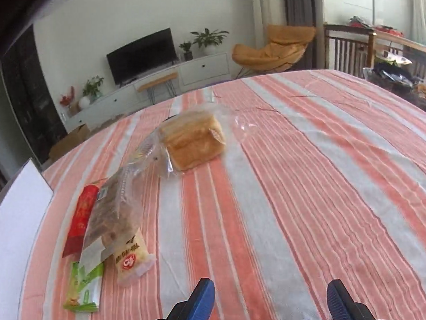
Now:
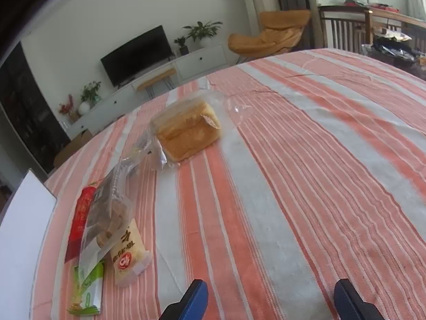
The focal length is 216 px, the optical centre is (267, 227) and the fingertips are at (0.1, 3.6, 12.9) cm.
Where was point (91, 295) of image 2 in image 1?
[90, 292]
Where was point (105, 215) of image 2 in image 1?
[111, 216]
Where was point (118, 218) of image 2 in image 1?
[123, 220]
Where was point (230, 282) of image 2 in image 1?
[230, 287]
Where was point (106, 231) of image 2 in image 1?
[111, 231]
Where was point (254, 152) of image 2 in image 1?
[256, 169]
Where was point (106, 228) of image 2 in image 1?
[111, 228]
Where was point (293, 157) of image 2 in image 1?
[292, 177]
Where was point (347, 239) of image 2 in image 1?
[337, 256]
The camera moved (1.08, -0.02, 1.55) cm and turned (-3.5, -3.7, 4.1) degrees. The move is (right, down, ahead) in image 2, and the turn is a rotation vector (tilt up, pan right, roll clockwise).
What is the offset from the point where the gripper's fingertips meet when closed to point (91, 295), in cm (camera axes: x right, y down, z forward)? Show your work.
Same point in image 1: (90, 292)
Lens distortion: too large to triangulate
Estimated depth: about 13.7 cm
Right of the camera: about -15.8 cm
Down from the camera: about 6.1 cm
From the fingertips = (right, down, depth) - fingertips = (-15.8, 6.1, 13.7) - (0.1, 3.6, 12.9) = (-15.9, 2.5, 0.8) cm
Would closing now pinch that exact spot? no
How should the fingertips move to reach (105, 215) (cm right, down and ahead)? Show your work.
Same point in image 1: (111, 216)
Lens distortion: too large to triangulate
Estimated depth: about 14.2 cm
Right of the camera: about -13.5 cm
Down from the camera: about -0.9 cm
From the fingertips = (right, down, depth) - fingertips = (-13.5, -0.9, 14.2) - (0.1, 3.6, 12.9) = (-13.6, -4.5, 1.3) cm
Would closing now pinch that exact spot? no
